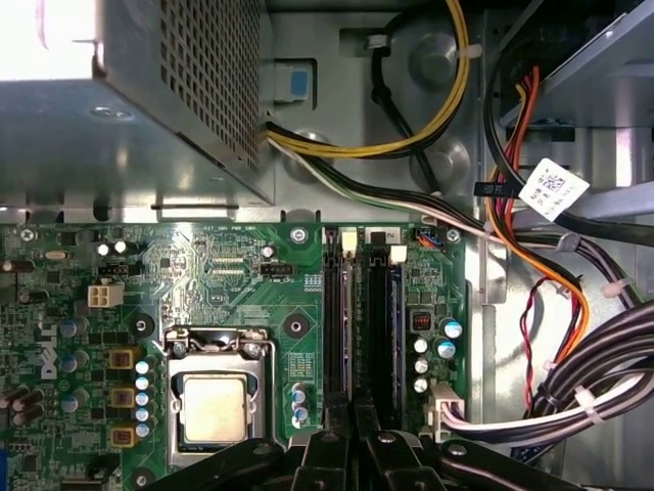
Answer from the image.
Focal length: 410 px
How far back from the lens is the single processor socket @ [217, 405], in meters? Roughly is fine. approximately 0.19 m
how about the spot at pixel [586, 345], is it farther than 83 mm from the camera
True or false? true
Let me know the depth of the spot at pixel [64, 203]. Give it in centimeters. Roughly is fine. approximately 19 cm
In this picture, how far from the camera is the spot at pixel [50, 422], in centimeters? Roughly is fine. approximately 19 cm
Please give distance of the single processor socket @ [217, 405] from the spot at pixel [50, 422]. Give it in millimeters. approximately 85 mm
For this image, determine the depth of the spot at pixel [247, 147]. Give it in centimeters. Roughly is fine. approximately 14 cm
